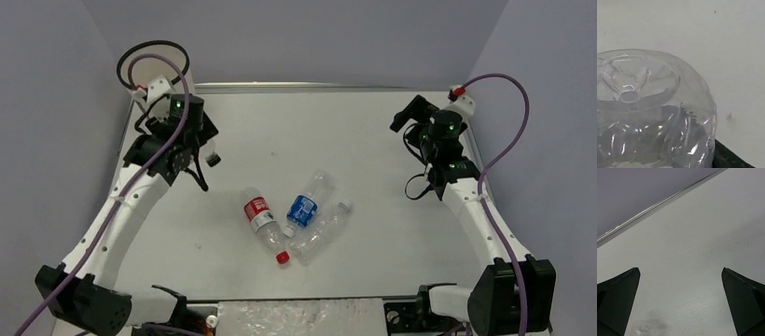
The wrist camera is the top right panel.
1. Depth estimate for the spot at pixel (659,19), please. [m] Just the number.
0.450
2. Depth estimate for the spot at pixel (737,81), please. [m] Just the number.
0.479
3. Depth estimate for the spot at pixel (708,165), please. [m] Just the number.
0.130
